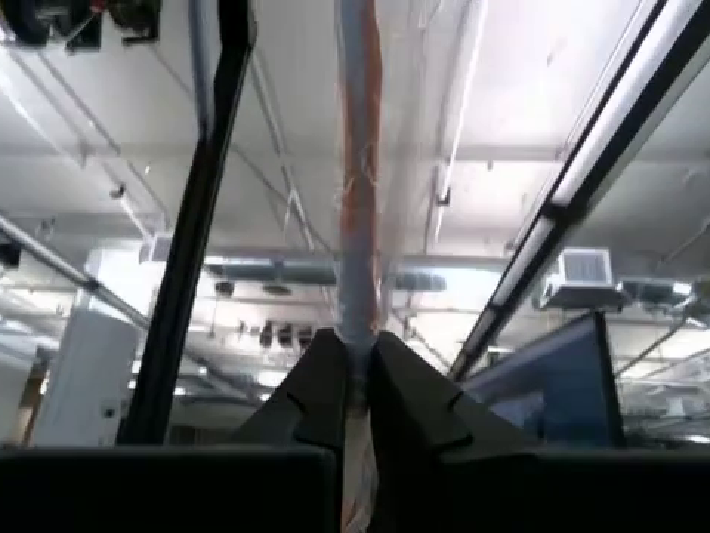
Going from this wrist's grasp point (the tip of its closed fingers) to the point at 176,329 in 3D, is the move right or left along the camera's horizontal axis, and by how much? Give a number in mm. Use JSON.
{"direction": "left", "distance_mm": 210}

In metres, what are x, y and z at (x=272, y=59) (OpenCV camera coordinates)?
(-0.369, -0.919, 2.104)

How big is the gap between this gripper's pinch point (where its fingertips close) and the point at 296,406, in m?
0.042

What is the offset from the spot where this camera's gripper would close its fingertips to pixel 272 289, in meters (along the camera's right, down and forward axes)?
(-0.709, 0.176, 3.941)

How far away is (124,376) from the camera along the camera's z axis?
4.048m

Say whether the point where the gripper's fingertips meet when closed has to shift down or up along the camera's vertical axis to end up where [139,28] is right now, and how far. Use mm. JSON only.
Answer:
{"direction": "up", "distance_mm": 1059}

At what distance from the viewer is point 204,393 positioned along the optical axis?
511.9 centimetres

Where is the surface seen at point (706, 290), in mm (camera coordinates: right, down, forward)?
(2446, 171, 3555)

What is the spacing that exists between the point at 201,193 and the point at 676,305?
13.150ft

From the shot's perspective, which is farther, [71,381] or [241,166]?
[71,381]

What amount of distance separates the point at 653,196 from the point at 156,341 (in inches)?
124.30

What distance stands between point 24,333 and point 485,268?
189.66 inches

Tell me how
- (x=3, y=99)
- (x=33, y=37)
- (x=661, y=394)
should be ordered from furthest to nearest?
(x=661, y=394)
(x=3, y=99)
(x=33, y=37)

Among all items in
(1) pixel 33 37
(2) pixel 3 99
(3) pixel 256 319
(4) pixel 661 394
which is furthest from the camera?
(4) pixel 661 394

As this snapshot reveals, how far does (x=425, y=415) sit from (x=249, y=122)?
2550 millimetres

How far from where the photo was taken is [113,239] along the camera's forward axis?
3734 mm

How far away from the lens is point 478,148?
2.660 meters

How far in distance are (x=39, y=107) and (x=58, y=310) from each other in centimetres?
277.2

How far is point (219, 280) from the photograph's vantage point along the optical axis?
3.772 meters

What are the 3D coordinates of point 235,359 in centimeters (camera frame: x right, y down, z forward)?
(-127.3, 98.2, 499.6)

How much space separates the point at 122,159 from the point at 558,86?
8.166 ft

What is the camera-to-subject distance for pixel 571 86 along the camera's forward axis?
7.457ft

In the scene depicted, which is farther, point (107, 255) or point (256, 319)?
point (256, 319)

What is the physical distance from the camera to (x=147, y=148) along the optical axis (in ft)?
9.282

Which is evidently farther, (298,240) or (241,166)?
(298,240)

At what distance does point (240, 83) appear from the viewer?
705 millimetres

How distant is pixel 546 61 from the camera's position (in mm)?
2154
